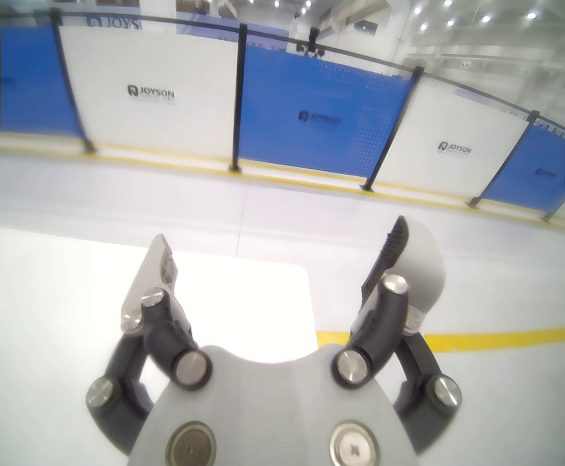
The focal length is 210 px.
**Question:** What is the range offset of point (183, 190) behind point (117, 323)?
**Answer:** 1.39 metres.

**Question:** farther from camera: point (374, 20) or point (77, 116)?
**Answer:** Point (77, 116).

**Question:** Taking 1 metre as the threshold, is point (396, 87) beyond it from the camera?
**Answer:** Yes.

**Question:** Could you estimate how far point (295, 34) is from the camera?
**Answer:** 1.59 metres.

